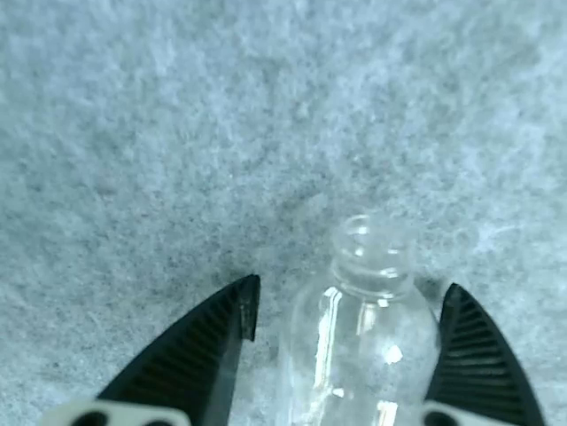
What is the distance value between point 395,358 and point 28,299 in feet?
0.40

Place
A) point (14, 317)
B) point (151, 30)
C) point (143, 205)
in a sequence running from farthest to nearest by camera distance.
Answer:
point (14, 317), point (143, 205), point (151, 30)

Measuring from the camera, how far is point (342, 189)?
0.11 meters

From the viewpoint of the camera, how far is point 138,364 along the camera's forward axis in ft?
0.28

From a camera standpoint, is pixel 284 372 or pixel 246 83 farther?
pixel 284 372

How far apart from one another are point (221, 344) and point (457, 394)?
0.05 meters

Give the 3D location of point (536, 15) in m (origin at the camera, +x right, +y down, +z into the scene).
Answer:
(0.053, -0.044, 0.088)

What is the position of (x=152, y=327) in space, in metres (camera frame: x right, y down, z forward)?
(-0.048, 0.039, 0.136)

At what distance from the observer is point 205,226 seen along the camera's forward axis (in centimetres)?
11.7

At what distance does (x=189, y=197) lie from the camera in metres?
0.11

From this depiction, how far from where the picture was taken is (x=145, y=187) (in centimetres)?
11.3

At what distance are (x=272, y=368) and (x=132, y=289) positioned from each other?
5.3 cm

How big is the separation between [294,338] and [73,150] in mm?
84

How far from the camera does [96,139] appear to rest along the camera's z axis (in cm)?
10.7

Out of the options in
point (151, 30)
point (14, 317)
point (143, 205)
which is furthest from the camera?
point (14, 317)

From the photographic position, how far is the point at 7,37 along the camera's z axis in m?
0.10

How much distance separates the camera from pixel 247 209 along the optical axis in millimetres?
114

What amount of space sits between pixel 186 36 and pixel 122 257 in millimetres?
69

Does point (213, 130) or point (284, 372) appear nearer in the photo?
point (213, 130)

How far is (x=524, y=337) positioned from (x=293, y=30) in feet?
0.38

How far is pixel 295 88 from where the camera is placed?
0.322ft

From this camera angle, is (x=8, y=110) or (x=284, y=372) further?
(x=284, y=372)

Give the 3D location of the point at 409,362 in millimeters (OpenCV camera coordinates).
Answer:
(35, 45, 121)
